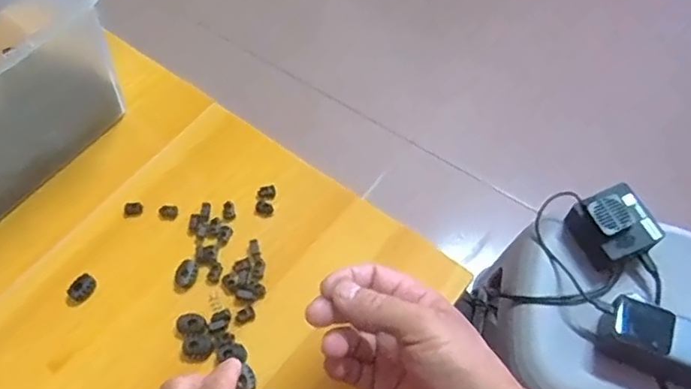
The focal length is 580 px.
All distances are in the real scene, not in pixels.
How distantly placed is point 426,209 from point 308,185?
0.735 meters

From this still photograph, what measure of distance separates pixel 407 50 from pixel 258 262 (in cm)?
124.3

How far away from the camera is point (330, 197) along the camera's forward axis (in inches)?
19.41

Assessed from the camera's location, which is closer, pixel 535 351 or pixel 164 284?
pixel 164 284

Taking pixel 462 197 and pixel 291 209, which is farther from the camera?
pixel 462 197

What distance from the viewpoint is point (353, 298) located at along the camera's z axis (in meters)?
0.344

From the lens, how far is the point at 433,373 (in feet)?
1.045

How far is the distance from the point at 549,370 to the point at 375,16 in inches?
44.06

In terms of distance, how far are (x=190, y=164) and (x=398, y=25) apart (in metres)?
1.134

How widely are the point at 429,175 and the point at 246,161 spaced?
0.690 m

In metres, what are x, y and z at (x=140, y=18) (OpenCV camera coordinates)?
(-0.575, -0.493, 1.607)

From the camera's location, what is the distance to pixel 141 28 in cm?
161.4

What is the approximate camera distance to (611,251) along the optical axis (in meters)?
0.635

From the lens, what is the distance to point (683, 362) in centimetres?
56.1

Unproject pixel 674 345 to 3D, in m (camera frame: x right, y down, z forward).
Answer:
(0.324, 0.148, 0.567)

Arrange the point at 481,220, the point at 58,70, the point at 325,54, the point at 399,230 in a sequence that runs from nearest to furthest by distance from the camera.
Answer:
the point at 399,230
the point at 58,70
the point at 481,220
the point at 325,54

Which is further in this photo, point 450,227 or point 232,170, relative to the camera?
point 450,227

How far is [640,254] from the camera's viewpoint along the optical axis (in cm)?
64.9

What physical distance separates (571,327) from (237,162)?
406mm

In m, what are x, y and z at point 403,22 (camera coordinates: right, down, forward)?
(0.155, -0.458, 1.526)

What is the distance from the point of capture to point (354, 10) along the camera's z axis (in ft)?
4.961

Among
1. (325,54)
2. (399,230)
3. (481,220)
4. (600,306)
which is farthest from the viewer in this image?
(325,54)

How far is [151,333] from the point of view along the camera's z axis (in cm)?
46.5
